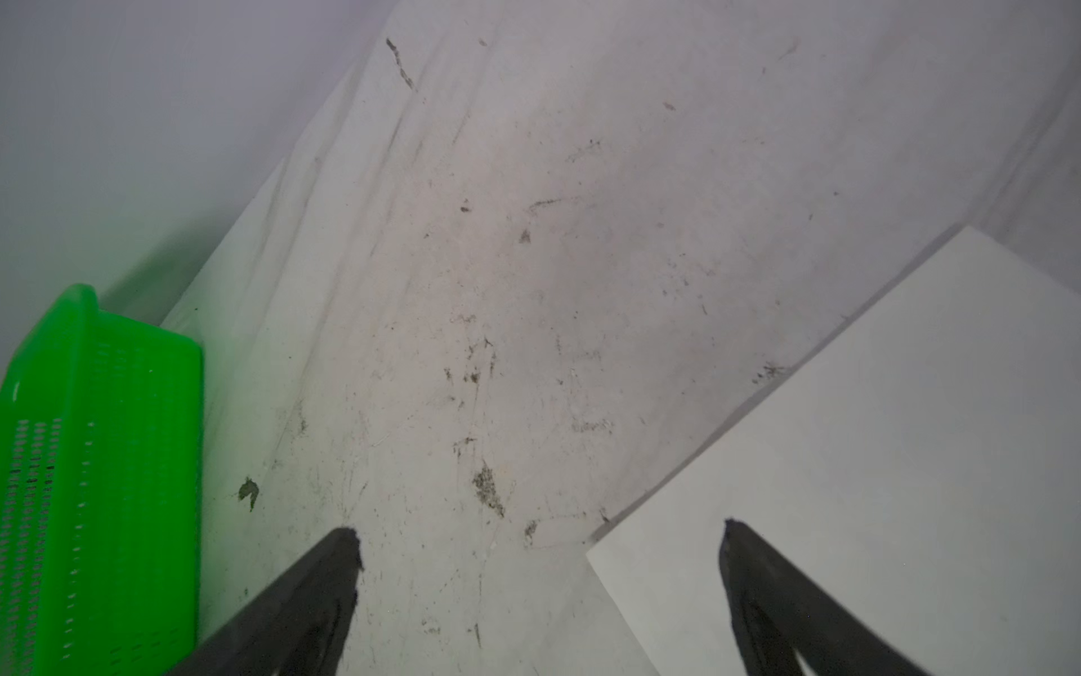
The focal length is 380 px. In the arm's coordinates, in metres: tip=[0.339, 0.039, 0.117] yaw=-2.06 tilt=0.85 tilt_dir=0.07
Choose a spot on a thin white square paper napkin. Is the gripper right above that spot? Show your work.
Thin white square paper napkin: pixel (877, 468)
Spot straight below the gripper: (640, 484)
Offset right in the image ≈ 0.088 m
Offset up in the image ≈ 0.011 m
Image right, in the arm's axes = (cos(yaw), sin(yaw)) = (cos(-2.06), sin(-2.06)) = (-0.470, -0.883)
Image up, in the arm's axes = (-sin(yaw), cos(yaw)) = (0.883, -0.470)
Move = offset right · image right + offset up · image up = 0.088 · (-0.470, -0.883) + 0.011 · (0.883, -0.470) = (-0.032, -0.083) m
Goal = tip + move = (0.339, 0.039) + (-0.032, -0.083) = (0.307, -0.044) m
Distance to move = √((-0.032)² + (-0.083)²) = 0.089 m
Lined up (within 0.02 m)? 0.089 ≥ 0.02, so no
